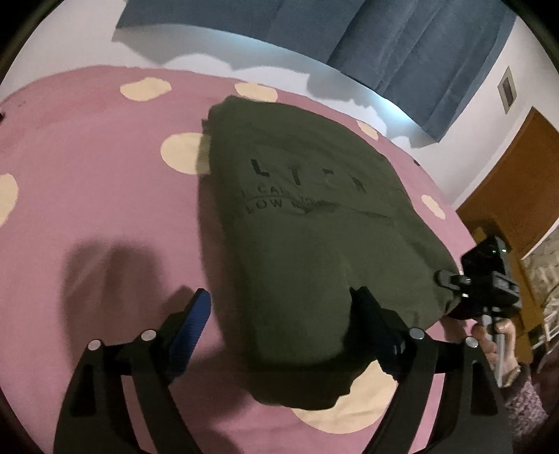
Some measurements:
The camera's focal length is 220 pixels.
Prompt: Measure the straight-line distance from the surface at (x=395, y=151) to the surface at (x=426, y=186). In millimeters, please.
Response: 161mm

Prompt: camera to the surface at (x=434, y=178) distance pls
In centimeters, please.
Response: 130cm

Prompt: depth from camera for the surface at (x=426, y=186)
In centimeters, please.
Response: 58cm

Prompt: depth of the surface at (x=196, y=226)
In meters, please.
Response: 0.17m

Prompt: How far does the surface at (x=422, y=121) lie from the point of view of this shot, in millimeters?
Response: 719mm

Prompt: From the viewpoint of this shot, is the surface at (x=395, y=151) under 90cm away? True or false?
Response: true

